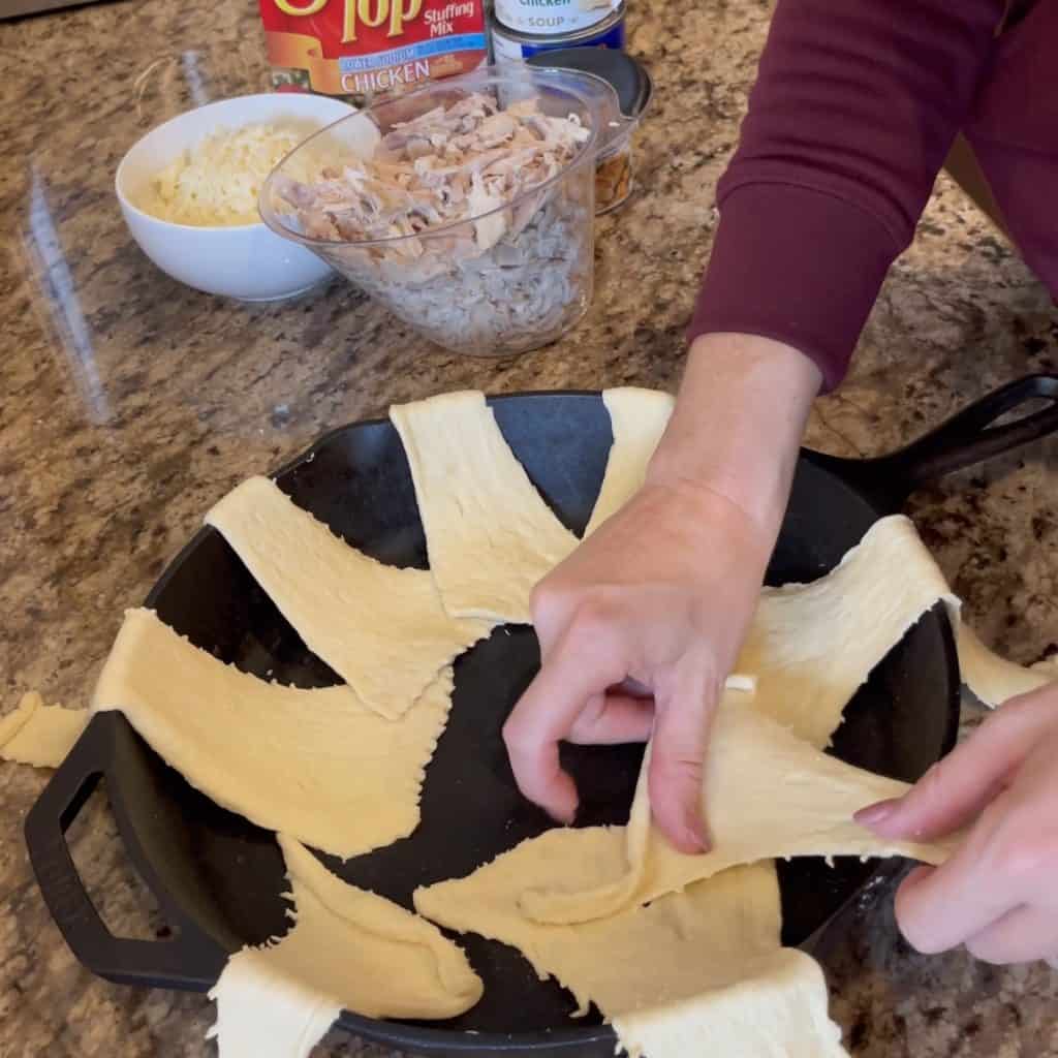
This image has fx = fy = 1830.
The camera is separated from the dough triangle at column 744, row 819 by 71.3 cm.
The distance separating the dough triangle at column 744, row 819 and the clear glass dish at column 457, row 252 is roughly 31.8 cm.
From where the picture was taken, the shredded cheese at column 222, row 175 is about 98.8 cm away.
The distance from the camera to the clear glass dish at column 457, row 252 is 87.7 cm.
